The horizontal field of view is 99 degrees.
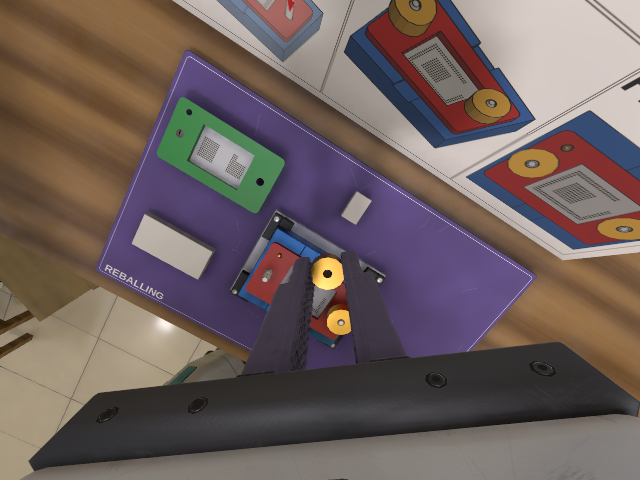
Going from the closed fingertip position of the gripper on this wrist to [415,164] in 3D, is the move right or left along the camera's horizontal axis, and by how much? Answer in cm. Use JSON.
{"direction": "right", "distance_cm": 8.2}

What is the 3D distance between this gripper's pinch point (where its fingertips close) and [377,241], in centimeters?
7.8

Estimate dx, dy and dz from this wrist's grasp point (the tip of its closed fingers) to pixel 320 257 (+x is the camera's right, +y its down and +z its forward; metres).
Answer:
(-0.005, -0.009, -0.010)

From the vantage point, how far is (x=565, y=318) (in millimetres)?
288

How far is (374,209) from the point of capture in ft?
0.84

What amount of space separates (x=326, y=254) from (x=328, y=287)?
0.95 inches

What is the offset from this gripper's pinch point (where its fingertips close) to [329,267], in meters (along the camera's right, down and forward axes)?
(0.001, -0.002, -0.011)

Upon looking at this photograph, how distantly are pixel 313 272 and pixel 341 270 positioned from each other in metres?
0.02

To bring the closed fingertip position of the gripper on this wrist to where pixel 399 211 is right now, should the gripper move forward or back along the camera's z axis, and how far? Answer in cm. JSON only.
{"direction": "forward", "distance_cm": 4.8}

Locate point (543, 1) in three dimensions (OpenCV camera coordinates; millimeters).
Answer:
(98, -104, 120)

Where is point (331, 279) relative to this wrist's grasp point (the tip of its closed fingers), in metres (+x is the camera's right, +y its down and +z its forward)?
(0.003, 0.007, -0.009)

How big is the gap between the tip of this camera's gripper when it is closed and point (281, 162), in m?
0.10

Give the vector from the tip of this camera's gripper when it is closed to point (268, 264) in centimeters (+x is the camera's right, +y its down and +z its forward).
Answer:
(-5.1, 0.0, 3.6)

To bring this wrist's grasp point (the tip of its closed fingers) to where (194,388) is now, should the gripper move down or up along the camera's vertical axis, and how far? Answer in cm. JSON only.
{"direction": "down", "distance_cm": 1.8}

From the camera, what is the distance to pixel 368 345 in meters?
0.10

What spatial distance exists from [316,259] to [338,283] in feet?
0.08

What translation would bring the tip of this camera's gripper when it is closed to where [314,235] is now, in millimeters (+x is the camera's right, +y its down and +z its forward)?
(-11, -26, 52)

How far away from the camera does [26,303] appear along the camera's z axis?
0.98 m

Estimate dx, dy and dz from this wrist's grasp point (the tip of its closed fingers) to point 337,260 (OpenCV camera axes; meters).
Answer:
(0.007, -0.007, -0.012)

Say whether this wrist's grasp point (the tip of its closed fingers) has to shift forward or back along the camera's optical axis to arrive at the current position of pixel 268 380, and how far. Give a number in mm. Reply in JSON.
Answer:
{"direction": "back", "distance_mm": 134}
